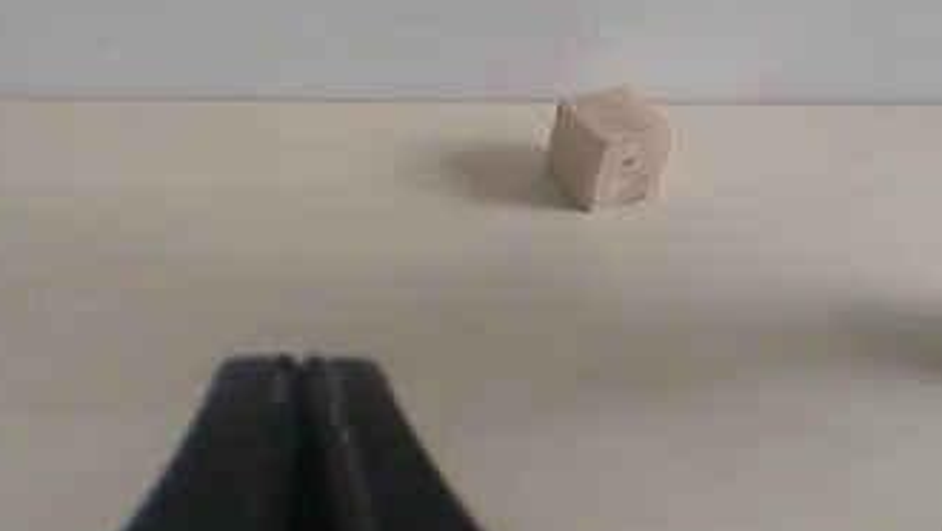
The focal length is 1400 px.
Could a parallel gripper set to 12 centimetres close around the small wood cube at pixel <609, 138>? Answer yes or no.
yes

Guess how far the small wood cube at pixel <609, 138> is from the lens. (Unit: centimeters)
64.7 centimetres

